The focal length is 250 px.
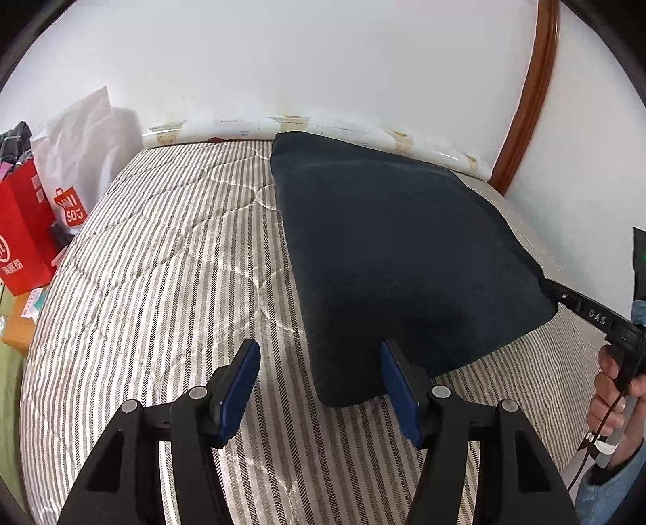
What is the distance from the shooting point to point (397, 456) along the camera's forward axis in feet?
0.421

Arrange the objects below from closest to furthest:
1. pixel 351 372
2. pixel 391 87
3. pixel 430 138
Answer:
pixel 351 372 → pixel 391 87 → pixel 430 138

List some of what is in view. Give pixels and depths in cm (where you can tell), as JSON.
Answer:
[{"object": "rolled patterned sheet", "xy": [323, 129], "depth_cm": 44.0}, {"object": "striped mattress", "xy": [162, 259], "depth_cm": 20.7}, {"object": "dark navy garment", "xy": [396, 259]}]

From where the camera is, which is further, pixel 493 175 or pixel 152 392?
pixel 493 175

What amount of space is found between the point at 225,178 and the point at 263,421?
0.312 metres

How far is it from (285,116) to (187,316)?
436mm

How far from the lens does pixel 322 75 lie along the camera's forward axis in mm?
371

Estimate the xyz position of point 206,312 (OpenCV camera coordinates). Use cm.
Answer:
(-8.8, 2.6, 17.9)

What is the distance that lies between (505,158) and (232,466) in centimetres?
91.2

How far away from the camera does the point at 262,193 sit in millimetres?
298

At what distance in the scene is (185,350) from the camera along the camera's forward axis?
0.156m

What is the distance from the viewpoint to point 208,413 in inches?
2.60

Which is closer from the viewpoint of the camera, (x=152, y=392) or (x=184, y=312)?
(x=152, y=392)

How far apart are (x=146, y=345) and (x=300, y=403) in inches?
4.84

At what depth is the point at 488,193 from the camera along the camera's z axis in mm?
518

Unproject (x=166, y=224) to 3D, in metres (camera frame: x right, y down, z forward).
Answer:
(-0.176, -0.063, 0.243)

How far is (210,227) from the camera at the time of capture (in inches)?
9.60

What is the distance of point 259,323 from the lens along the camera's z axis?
0.182m
